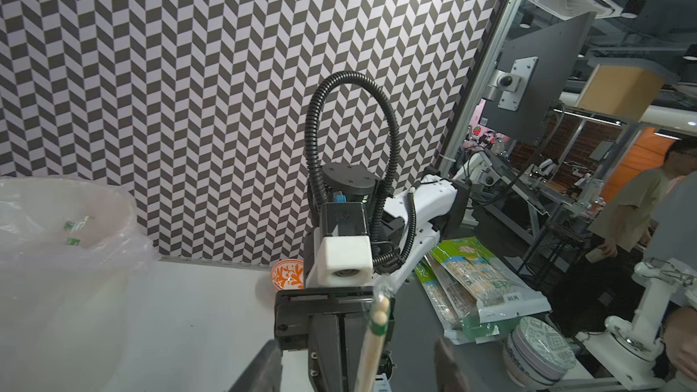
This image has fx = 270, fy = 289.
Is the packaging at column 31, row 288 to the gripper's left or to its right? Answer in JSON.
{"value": "left"}
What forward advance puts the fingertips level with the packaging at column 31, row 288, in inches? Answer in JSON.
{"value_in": 4.7}
